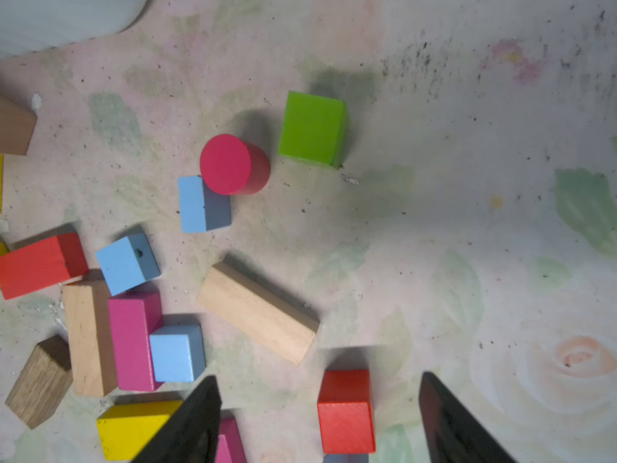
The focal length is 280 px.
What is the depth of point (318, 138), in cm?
14.1
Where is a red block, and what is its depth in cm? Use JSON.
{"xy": [344, 399], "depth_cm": 15.5}
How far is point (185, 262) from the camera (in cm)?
19.3
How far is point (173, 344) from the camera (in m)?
0.18
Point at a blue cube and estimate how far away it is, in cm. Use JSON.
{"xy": [127, 260], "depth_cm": 18.4}
